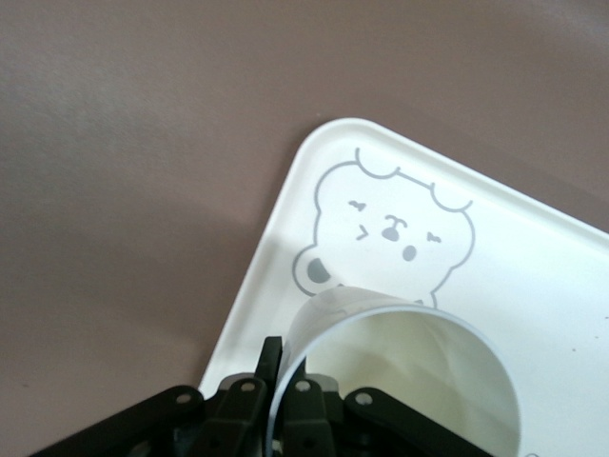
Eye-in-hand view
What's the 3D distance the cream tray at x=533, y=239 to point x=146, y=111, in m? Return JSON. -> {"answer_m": 0.241}
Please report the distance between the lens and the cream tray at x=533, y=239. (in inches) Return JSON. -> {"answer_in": 8.9}
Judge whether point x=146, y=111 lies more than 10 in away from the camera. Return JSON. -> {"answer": false}
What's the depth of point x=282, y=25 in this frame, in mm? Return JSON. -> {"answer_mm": 206}
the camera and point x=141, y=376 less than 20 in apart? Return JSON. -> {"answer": true}
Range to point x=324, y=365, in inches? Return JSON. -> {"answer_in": 8.1}
